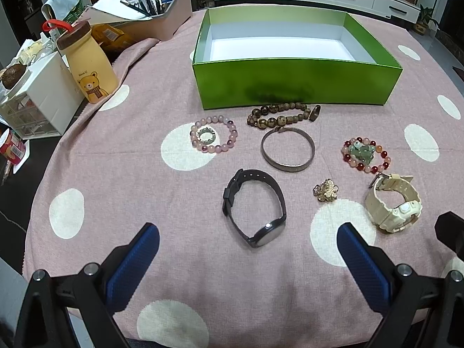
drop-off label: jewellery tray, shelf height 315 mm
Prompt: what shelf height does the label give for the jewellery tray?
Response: 315 mm

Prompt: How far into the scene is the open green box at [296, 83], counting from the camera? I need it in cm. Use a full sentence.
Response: Along the camera's viewing axis, the open green box at [296, 83] is 25.0 cm out.

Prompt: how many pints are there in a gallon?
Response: 8 pints

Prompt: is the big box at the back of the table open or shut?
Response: it's open, with no lid on top.

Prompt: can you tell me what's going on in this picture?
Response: a robot gripper is over a table with a spotted pink cloth, where bracelets, watches and a small brooch are laid out in front of a green box.

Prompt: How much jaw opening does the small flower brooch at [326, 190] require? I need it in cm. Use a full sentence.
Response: The real-world width of the small flower brooch at [326, 190] is close to 2.4 cm.

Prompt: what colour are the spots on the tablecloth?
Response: white

